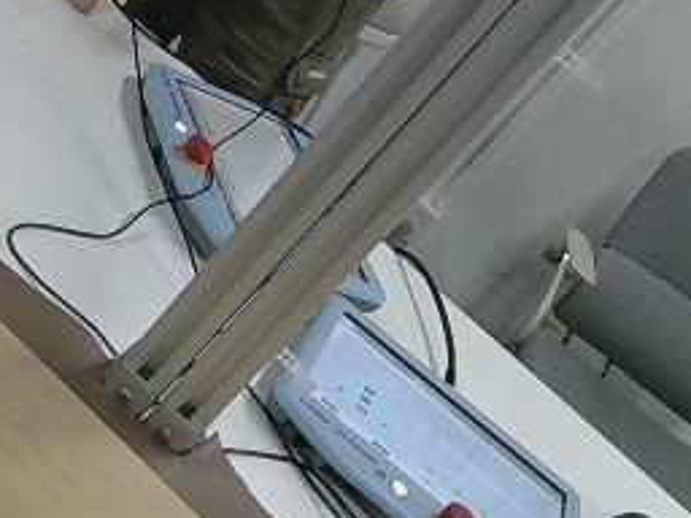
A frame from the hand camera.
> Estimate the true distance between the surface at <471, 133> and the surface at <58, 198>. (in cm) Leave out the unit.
51.5
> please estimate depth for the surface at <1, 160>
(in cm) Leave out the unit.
101.9
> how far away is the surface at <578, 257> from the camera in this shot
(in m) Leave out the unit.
2.221
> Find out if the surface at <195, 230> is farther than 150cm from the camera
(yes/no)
no
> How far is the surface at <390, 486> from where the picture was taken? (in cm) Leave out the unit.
99.7
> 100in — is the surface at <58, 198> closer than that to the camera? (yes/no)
yes
